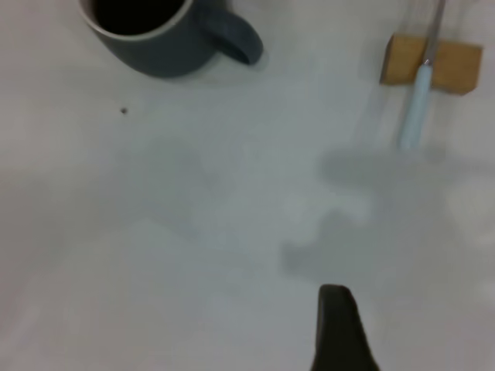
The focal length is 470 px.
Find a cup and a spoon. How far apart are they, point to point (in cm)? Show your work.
Cup: at (167, 42), depth ≈ 31.3 cm
Spoon: at (415, 107), depth ≈ 31.2 cm
Offset across the image ≈ 16.9 cm
Depth offset = 31.3 - 31.2 = 0.1 cm
Distance = sqrt(offset across the image^2 + depth offset^2) = sqrt(16.9^2 + 0.1^2) = 16.9 cm
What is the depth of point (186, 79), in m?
0.381
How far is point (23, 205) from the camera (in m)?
0.393
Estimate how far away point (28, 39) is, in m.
0.398
